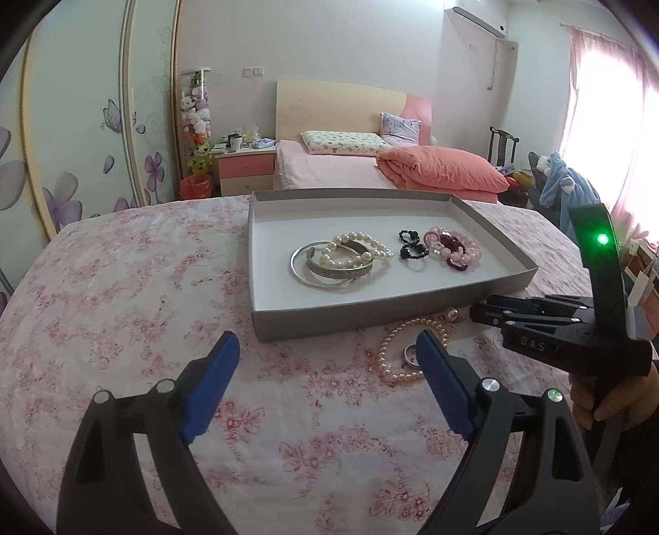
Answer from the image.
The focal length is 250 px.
Query: What's the depth of point 462,152 in this frame in m? Reply in plain English.
Result: Relative to the camera, point 462,152 sits at a depth of 1.29 metres.
Query: What distance separates point 197,101 from point 138,364 in m? Reply in plain English.
Result: Point 197,101 and point 138,364 are 2.04 metres apart.
Query: camera to point 213,333 distance pls
(in m) Reply in plain English.
Result: Relative to the camera, point 213,333 sits at a depth of 0.18 metres.
